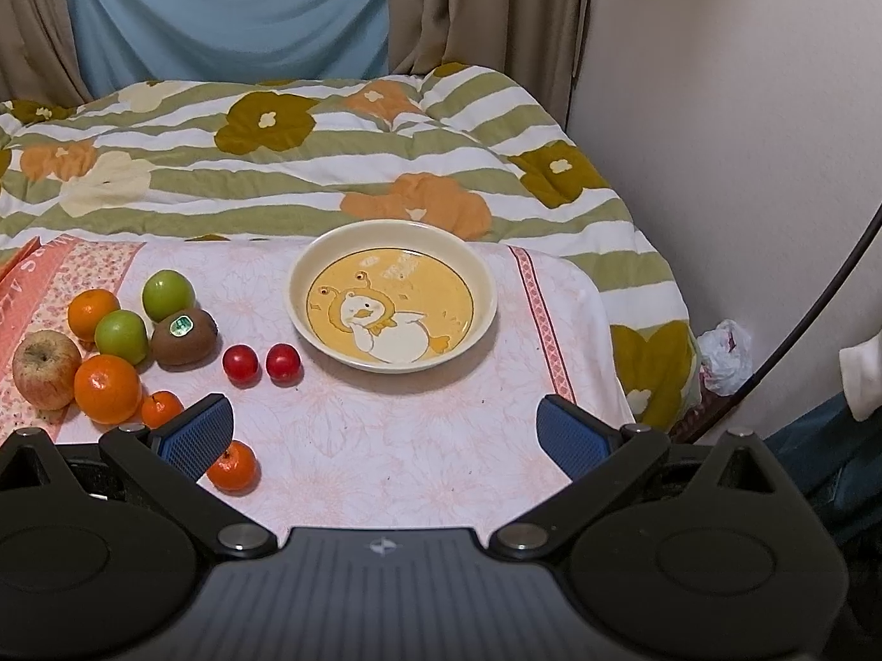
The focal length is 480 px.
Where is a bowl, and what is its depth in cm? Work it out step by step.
Location: (311, 328)
Opposite edges: (286, 301), (495, 292)
Size in the image = √((495 − 286)² + (301 − 292)²) = 209 px
Real size ≈ 19.5 cm
Distance = focal length × real size / size in the image = 480 × 19.5 / 209 = 44.8 cm
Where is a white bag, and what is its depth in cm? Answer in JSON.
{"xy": [725, 350], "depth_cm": 75.3}
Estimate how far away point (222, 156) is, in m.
1.000
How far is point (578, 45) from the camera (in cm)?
127.6
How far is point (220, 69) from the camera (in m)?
1.474
